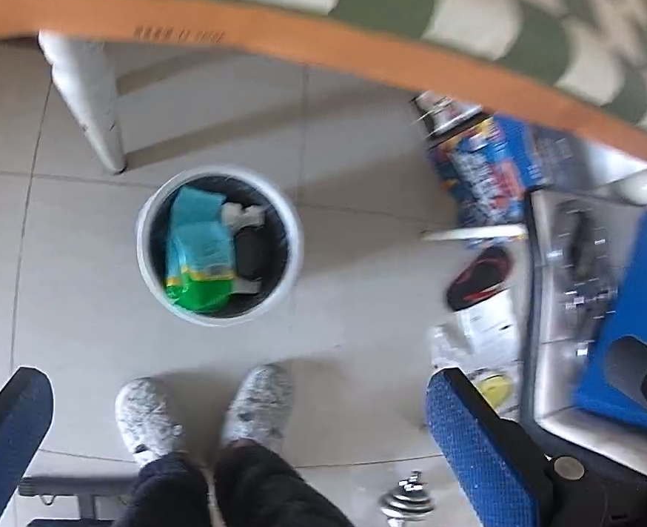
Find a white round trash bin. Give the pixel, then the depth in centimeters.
(149, 247), 63.7 cm
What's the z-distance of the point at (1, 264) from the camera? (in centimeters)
76.2 cm.
